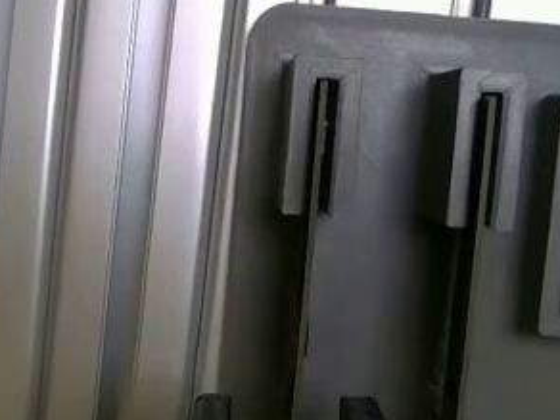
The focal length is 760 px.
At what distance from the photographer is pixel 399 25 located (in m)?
0.186

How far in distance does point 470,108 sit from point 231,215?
0.064 meters

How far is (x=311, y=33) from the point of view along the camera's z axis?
0.184 m

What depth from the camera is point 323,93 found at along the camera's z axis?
159 millimetres

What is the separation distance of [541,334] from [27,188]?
13.1 cm

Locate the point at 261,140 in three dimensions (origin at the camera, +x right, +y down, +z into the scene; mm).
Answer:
(-5, -17, 187)

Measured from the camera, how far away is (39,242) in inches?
7.44

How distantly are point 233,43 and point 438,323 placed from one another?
87mm

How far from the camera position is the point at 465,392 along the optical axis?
0.585 ft

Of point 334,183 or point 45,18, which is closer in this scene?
point 334,183

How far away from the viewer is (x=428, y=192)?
0.600ft

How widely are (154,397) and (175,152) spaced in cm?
6.4

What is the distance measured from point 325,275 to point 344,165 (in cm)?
3.6

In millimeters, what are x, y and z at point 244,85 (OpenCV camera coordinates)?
(-9, -31, 186)

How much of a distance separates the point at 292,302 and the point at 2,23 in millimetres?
101

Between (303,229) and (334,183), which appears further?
(303,229)

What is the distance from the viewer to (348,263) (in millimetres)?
189

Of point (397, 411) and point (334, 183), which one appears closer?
point (334, 183)

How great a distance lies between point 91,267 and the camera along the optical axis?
19.1cm

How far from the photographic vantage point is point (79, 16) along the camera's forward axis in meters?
0.186

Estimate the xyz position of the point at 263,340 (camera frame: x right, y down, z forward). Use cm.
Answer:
(-0.4, 3.3, 19.2)
